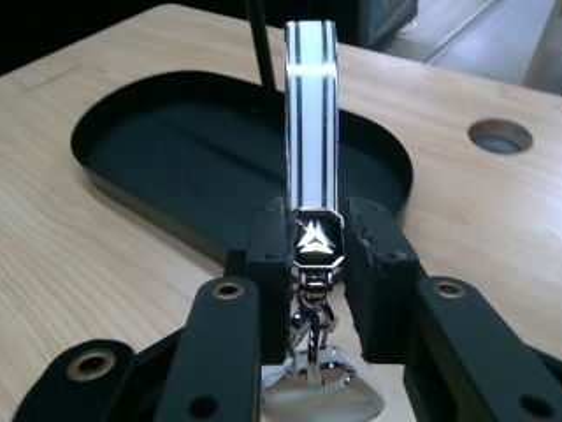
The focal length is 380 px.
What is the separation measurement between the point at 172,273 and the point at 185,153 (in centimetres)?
12.5

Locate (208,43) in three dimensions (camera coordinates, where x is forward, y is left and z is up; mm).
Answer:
(498, 95, 219)

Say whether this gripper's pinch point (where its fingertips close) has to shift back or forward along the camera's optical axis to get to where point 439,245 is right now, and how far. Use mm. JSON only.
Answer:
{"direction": "forward", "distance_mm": 134}

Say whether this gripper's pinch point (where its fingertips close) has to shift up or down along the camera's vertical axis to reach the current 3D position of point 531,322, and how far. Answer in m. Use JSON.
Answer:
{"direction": "down", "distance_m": 0.055}

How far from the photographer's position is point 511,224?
0.25 meters

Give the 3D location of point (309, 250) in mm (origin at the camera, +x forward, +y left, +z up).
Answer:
(95, -7, -10)

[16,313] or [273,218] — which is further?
[16,313]

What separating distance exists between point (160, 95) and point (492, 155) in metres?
0.31

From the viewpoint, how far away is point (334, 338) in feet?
0.69

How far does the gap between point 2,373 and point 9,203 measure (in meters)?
0.16

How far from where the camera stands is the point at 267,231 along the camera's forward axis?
87 mm

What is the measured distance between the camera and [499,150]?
0.994ft

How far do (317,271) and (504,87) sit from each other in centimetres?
36.4

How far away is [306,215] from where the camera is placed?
100 millimetres

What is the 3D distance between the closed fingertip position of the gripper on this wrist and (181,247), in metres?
0.17

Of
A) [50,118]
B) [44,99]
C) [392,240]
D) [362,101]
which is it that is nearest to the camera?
[392,240]

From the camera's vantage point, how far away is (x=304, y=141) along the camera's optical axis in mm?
100

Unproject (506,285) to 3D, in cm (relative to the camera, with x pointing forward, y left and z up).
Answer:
(22.2, -13.3, -4.4)

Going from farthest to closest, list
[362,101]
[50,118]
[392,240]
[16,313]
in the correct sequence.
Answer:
[50,118] > [362,101] > [16,313] > [392,240]

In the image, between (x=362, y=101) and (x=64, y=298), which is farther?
(x=362, y=101)

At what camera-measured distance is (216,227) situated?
0.906ft

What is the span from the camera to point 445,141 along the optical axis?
12.43 inches

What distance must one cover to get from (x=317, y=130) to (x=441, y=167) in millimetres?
227

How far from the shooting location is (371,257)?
0.08m

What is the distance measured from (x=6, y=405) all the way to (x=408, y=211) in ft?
0.87

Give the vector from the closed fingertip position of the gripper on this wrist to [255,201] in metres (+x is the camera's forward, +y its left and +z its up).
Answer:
(0.176, 0.029, 0.014)

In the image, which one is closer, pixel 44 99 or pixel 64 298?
pixel 64 298
